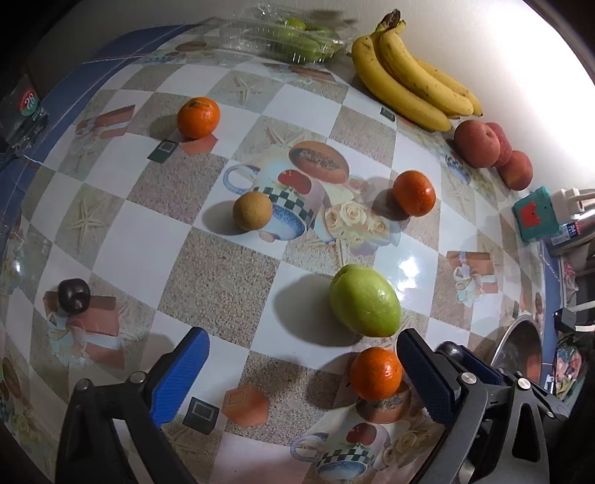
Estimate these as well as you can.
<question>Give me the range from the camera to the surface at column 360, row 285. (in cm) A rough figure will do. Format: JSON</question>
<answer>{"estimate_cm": 12}</answer>
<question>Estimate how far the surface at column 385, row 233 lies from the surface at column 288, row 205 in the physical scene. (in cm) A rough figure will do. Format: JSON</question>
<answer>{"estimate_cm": 8}</answer>
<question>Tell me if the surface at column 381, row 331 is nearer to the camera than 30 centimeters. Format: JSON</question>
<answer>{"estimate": true}</answer>
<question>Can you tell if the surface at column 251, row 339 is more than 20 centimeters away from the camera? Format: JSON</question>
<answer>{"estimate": false}</answer>
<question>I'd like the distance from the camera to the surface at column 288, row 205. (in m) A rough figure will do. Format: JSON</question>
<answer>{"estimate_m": 0.16}</answer>
